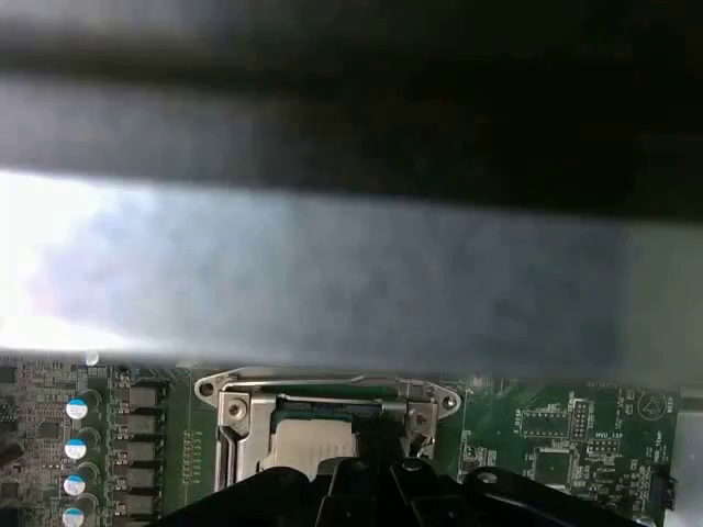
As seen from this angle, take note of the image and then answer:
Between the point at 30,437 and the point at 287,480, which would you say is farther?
the point at 30,437

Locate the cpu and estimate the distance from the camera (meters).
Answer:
(313,443), 0.164 meters

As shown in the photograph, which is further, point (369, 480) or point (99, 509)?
point (99, 509)

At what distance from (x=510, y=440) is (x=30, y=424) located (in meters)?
0.189

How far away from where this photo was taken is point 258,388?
0.546 ft

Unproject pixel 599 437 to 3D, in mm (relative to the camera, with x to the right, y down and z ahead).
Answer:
(103, 69, 178)

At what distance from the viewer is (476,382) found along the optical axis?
0.173 meters

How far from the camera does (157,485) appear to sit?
0.169 metres

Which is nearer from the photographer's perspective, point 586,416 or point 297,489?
point 297,489

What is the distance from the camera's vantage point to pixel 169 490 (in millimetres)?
170

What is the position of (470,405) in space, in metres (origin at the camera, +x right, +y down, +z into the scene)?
(0.049, 0.055, 0.174)

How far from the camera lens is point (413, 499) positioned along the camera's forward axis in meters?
0.093

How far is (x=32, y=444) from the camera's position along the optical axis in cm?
16.7

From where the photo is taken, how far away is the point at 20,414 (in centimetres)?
16.6

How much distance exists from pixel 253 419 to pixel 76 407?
0.212ft

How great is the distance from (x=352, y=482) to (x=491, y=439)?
3.91 inches

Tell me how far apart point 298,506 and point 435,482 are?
0.106 ft

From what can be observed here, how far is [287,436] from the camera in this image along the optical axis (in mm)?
164
